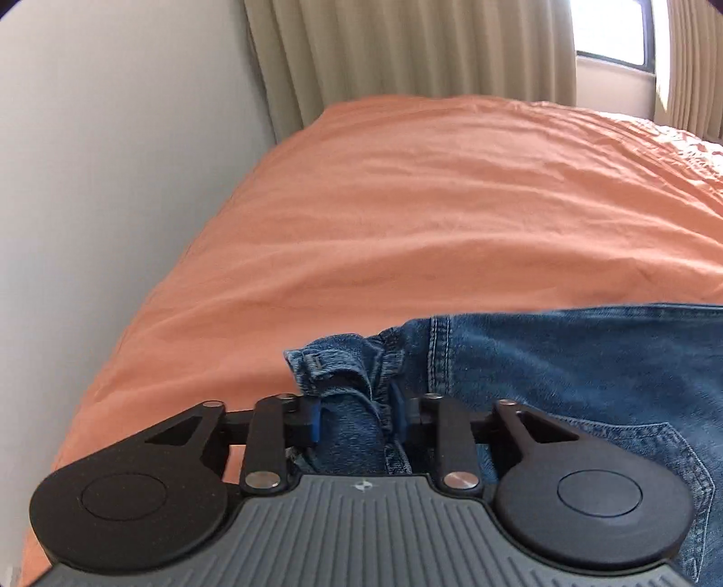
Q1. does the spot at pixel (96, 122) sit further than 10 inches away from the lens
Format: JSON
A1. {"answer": true}

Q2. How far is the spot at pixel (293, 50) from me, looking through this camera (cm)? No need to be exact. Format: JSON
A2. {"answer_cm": 119}

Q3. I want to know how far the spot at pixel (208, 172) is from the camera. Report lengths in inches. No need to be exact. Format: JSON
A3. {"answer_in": 41}

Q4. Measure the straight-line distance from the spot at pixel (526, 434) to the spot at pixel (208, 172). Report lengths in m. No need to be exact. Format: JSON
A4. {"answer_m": 1.23}

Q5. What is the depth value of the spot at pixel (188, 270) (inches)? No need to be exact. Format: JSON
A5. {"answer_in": 14}

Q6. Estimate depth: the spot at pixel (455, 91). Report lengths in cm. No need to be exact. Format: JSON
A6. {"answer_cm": 122}

